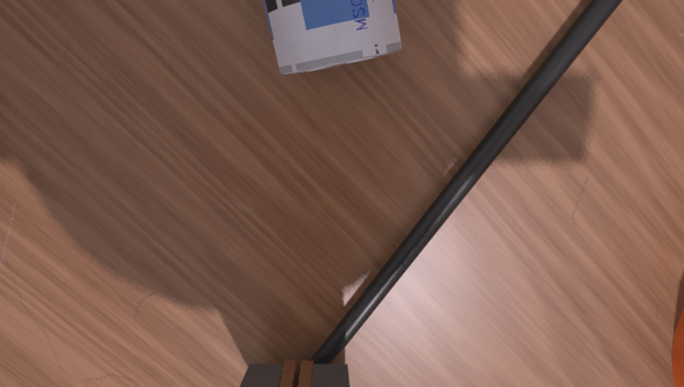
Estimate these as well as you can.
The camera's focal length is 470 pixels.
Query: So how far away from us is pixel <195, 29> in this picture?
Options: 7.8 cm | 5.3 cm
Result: 7.8 cm
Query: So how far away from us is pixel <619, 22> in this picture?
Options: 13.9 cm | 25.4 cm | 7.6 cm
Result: 7.6 cm
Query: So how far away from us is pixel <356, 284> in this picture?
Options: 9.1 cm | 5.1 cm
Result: 9.1 cm
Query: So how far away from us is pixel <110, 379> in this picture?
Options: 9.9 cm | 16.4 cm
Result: 9.9 cm
